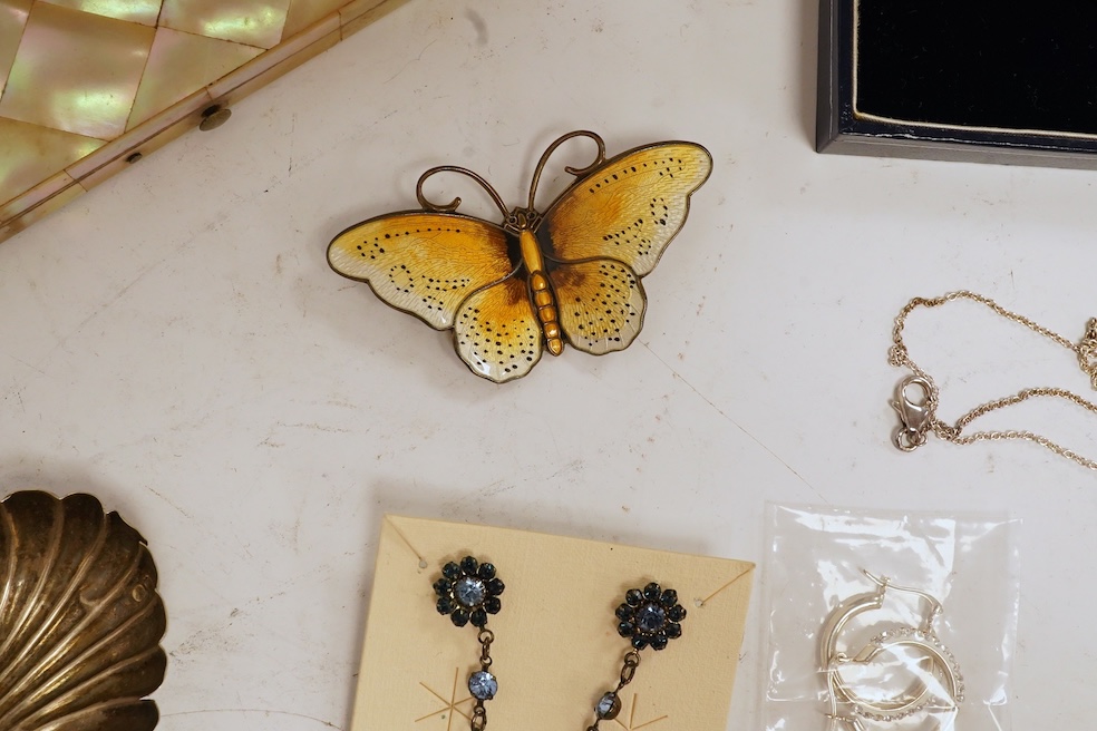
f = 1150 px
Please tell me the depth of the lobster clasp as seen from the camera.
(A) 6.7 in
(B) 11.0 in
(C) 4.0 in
A

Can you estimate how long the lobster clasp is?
0.4 in

